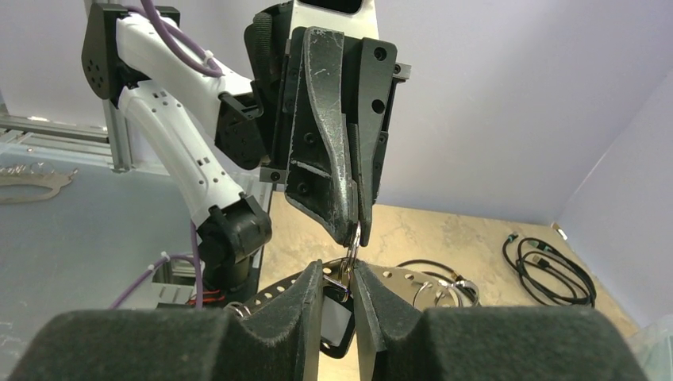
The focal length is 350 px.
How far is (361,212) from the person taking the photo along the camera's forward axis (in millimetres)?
152

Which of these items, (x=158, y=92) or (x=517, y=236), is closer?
(x=158, y=92)

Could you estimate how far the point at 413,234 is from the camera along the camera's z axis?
0.735m

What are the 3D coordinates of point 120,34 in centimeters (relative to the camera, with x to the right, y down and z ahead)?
(-25.0, -18.0, 38.2)

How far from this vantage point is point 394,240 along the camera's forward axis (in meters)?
0.704

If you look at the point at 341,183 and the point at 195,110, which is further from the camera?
the point at 195,110

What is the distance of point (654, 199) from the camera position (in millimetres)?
679

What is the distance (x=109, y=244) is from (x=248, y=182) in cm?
28.3

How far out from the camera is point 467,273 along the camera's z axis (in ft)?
2.195

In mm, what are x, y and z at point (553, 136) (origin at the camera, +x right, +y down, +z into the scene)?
(471, -130, 764)

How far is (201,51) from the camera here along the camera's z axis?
370 mm

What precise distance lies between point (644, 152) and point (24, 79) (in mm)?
1336

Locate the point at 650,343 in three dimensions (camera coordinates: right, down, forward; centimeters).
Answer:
(33.1, 15.9, 36.7)

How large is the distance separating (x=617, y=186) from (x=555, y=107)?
234 millimetres

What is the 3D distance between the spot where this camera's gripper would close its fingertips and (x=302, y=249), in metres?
0.493

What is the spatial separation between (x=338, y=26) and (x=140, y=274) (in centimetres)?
47.4

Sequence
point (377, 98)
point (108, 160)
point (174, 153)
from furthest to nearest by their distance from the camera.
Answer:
point (108, 160), point (174, 153), point (377, 98)

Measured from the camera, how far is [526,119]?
2.408ft

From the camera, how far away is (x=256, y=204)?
471 mm

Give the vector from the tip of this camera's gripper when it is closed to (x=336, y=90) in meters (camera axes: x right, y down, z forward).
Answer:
(-0.001, -0.082, 0.037)

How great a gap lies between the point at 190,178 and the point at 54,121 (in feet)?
2.053

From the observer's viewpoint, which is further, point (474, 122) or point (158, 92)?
point (474, 122)

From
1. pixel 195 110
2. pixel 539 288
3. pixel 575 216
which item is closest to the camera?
pixel 195 110

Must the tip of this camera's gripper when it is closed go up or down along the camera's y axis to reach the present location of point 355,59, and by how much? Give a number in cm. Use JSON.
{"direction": "up", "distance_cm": 10.3}

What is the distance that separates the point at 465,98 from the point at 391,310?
27.21 inches

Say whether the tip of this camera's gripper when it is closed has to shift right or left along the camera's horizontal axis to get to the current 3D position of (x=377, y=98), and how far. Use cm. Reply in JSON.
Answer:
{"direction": "right", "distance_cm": 2.1}

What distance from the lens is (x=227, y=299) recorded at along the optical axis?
49.8 cm
